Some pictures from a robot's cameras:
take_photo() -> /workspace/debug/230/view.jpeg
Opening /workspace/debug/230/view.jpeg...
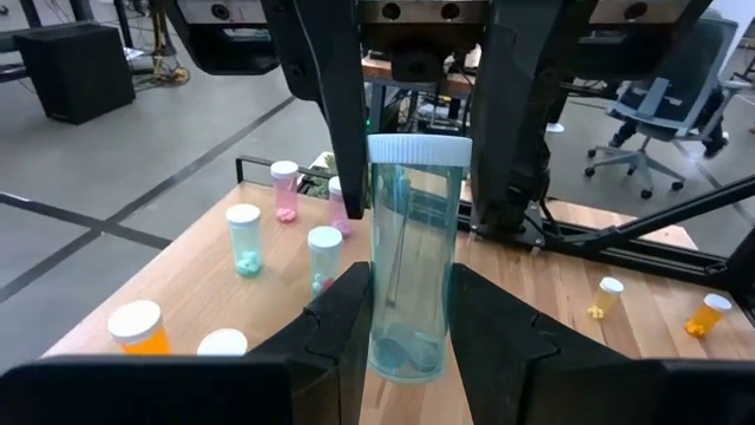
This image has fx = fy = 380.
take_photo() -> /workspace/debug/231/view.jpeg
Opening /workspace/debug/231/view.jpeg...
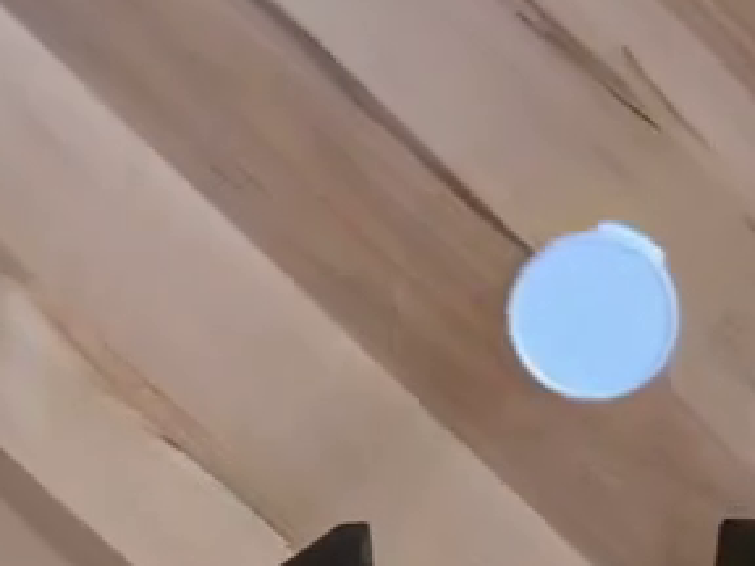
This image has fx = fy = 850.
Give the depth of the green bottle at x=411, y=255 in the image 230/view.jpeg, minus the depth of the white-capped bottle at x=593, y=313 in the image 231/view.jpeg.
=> -3.4cm.
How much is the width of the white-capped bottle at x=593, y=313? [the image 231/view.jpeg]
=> 2.6cm.
